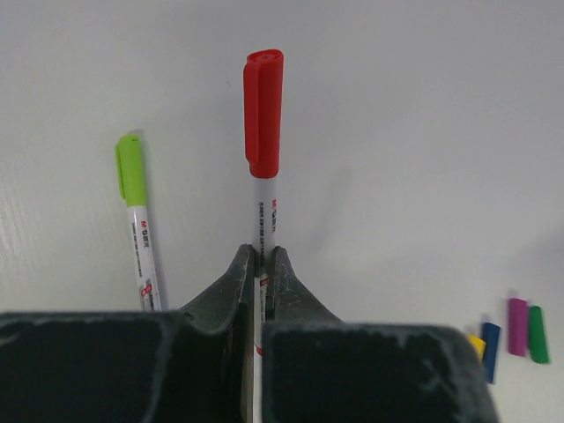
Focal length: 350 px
Camera distance of the lime-capped pen?
194 millimeters.
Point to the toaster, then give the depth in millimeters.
The camera can't see the toaster from here.
what depth is point (359,187) at
243 millimeters.
